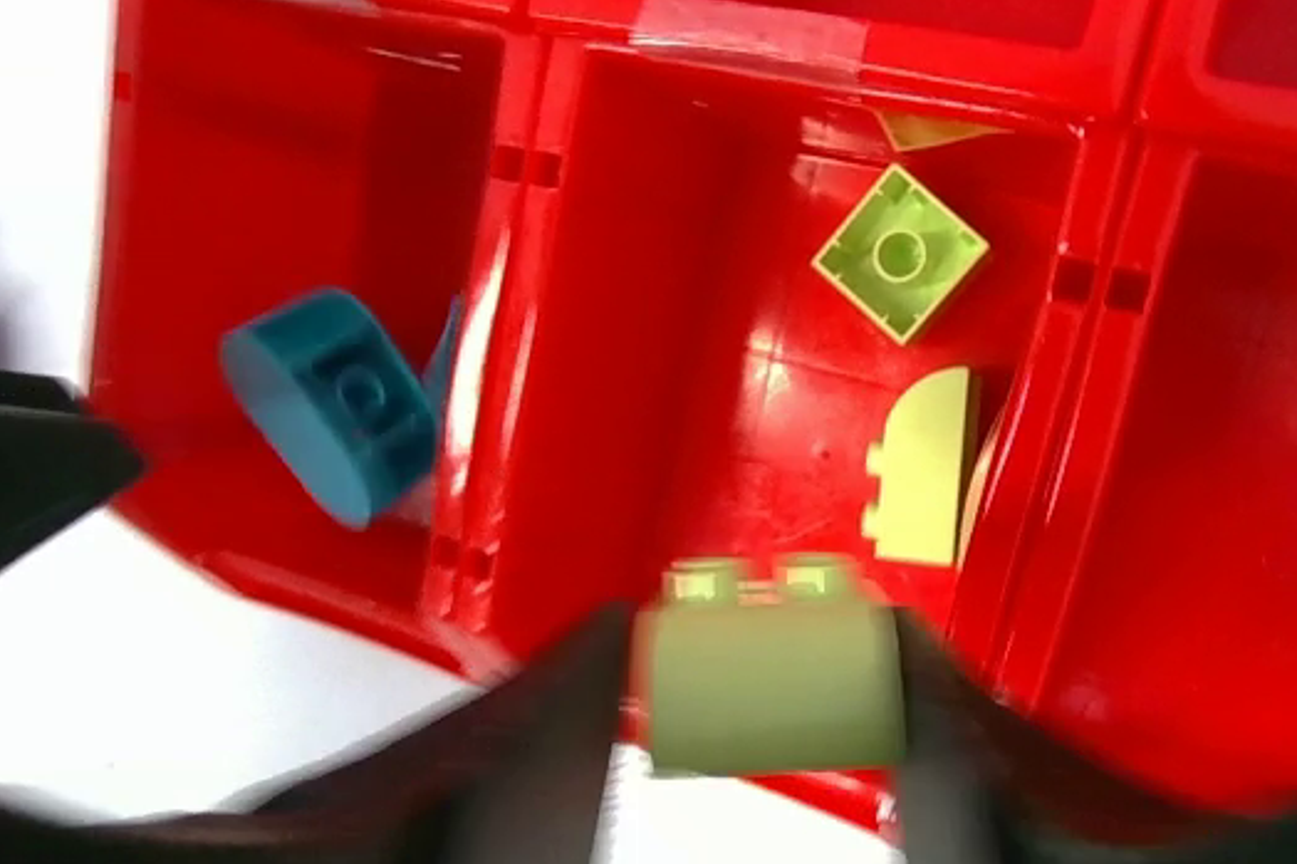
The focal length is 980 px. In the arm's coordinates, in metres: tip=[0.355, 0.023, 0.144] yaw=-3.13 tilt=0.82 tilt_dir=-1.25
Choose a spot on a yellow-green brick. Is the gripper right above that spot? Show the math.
Yellow-green brick: at (773, 664)
Going straight down, the gripper lands at: (752, 628)
Gap right in the image ~ 0.010 m
Gap up in the image ~ 0.000 m
Image right, in the arm's axes = (cos(yaw), sin(yaw)) = (cos(-3.13), sin(-3.13)) = (-1.000, -0.012)
Image up, in the arm's axes = (-sin(yaw), cos(yaw)) = (0.012, -1.000)
Move = gap right * image right + gap up * image up = 0.010 * (-1.000, -0.012) + 0.000 * (0.012, -1.000) = (-0.010, 0.000) m
Goal = tip + move = (0.355, 0.023) + (-0.010, 0.000) = (0.345, 0.023) m
Distance to move = sqrt((-0.010)**2 + 0.000**2) = 0.010 m
Lined up (within 0.02 m)? 0.010 < 0.02, so yes
